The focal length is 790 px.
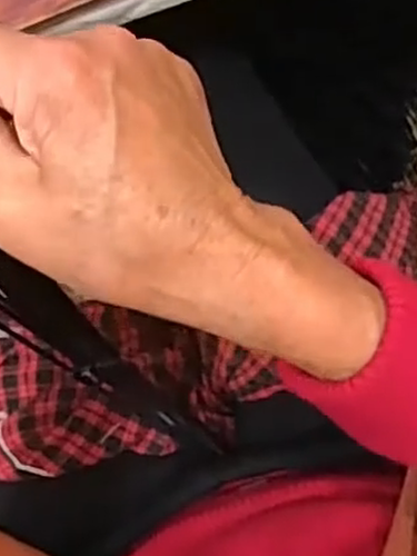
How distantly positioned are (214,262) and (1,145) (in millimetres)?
76

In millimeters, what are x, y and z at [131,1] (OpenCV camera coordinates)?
(-39, -139, 385)

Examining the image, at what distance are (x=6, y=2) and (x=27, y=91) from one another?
0.536ft

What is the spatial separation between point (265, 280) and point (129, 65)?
0.257ft

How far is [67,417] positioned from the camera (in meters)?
0.494

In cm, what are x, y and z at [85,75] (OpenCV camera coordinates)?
(-3.6, -6.0, 22.7)

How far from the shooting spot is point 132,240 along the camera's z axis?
0.230m

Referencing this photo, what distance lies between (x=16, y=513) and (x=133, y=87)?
36.4 centimetres

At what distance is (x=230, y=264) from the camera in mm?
236

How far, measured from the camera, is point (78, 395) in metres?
0.502

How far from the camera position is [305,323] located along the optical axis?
0.241 metres

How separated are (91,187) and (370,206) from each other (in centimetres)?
32.8

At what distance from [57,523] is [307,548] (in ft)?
0.665

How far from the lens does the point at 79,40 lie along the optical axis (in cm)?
23.1

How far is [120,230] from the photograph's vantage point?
229mm

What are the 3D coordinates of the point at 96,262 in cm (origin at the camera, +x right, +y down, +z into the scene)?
(-3.3, -0.5, 23.3)

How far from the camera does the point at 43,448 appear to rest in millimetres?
491

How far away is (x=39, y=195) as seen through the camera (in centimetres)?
23.2
